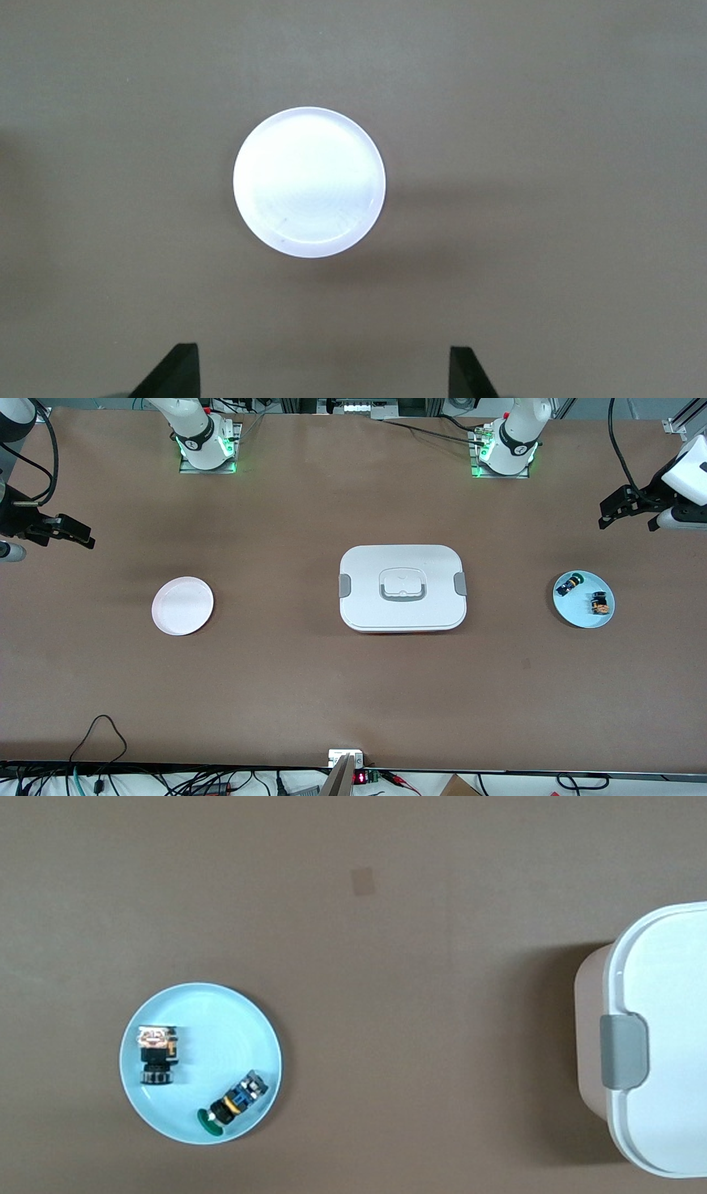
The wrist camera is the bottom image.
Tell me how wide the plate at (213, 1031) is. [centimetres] 18.5 cm
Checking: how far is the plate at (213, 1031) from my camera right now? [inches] 23.0 in
